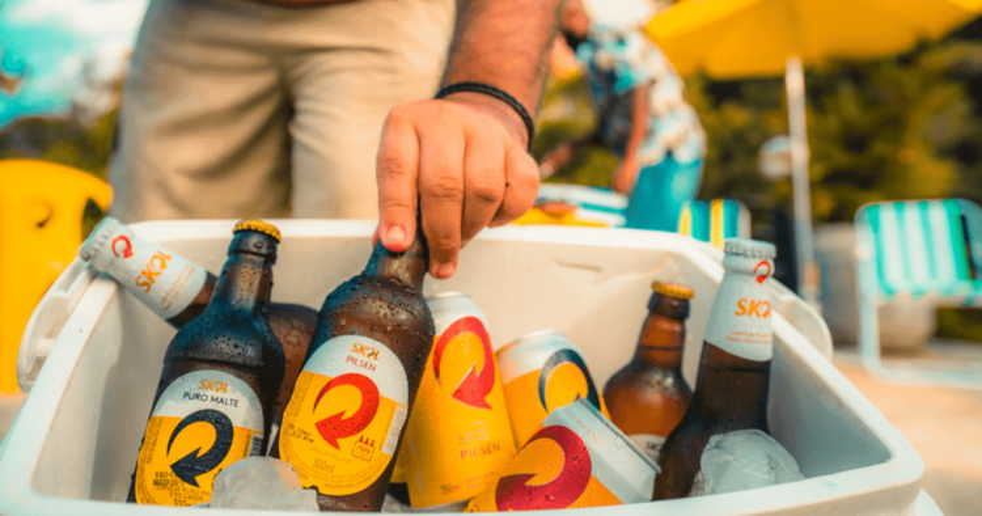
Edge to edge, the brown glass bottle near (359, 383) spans 6.2 centimeters.
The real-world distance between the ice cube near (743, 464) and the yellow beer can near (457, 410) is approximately 16.7 centimeters.
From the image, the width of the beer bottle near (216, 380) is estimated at 6.8 centimeters.
